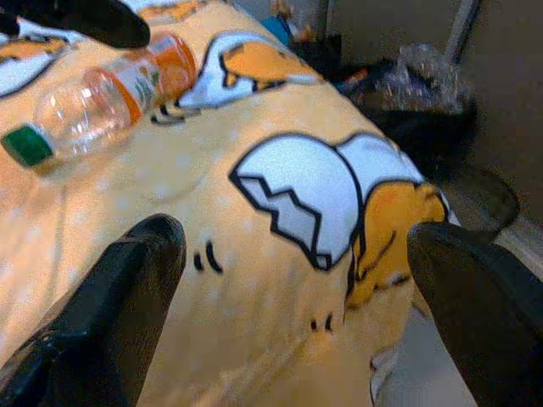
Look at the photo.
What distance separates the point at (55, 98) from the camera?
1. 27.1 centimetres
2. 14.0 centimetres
1
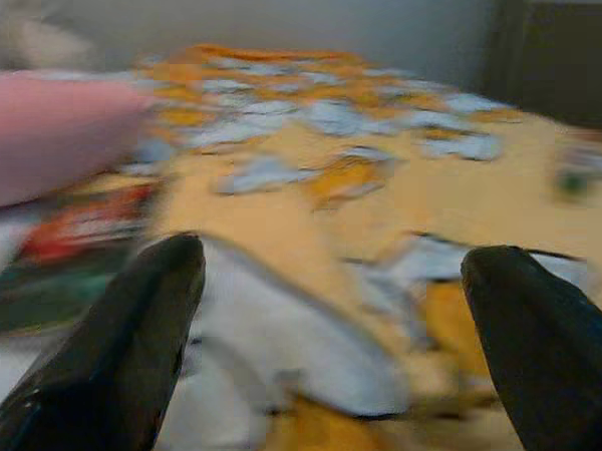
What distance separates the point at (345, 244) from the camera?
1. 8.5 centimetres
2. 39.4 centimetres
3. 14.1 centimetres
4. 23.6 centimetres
2
